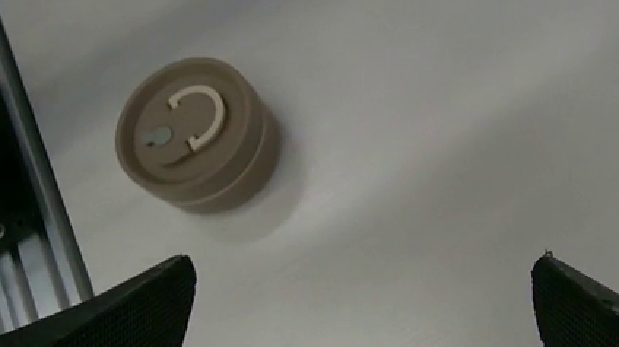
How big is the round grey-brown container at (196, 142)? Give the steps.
Real span: about 12.6 cm
Edges: (143, 83), (254, 194)
Span in pixels = sqrt((254 - 143)^2 + (194 - 83)^2) = 157 px
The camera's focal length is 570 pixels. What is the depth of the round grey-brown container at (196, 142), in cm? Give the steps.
Depth = focal length * real span / span in pixels = 570 * 12.6 / 157 = 45.7 cm
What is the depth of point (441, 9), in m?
0.493
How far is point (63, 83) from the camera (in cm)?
56.2
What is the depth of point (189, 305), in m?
0.149
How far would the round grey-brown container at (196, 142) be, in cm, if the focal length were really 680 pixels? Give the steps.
Depth = focal length * real span / span in pixels = 680 * 12.6 / 157 = 54.6 cm
